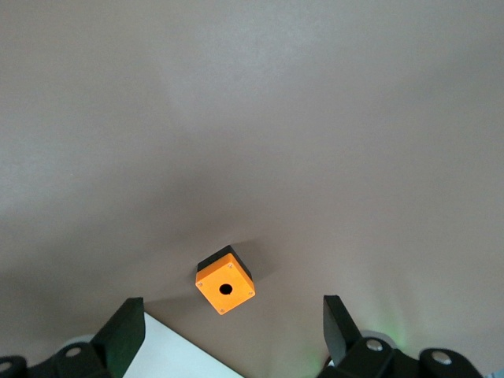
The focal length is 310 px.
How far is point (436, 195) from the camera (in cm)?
56.7
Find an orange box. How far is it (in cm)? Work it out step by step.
Location: (224, 281)
Edges: (209, 256), (238, 305)
Size in pixels = sqrt((238 - 209)**2 + (305 - 256)**2) = 57 px
True size ~ 9.7 cm
Distance = focal length * true size / size in pixels = 310 * 9.7 / 57 = 52.8 cm
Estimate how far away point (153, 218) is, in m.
0.517
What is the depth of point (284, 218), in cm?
54.5
